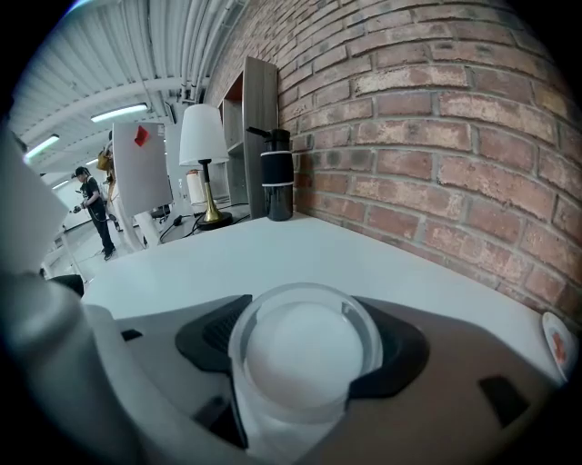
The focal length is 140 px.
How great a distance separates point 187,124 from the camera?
281mm

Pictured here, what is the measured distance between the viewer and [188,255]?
0.236 metres

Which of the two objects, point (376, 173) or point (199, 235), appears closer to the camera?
point (376, 173)

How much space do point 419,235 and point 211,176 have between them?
1.347 m

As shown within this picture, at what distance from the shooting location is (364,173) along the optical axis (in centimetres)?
27.0

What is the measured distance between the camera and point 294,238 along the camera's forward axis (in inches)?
11.98

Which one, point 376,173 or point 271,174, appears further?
point 271,174

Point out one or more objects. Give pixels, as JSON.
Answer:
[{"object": "clear plastic cup", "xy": [304, 359]}]

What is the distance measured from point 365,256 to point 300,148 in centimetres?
36.5

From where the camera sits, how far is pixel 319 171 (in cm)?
36.5

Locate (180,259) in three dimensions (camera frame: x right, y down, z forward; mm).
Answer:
(-223, 56, 224)

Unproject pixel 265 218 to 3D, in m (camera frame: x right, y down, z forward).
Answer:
(-0.087, -0.040, 0.426)

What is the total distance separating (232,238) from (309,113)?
0.404 metres

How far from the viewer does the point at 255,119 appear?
377 millimetres

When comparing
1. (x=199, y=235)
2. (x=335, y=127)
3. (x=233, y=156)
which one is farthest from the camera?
(x=233, y=156)

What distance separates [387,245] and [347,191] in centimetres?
15.6

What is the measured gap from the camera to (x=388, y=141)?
20.7 cm

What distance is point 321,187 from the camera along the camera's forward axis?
1.238ft
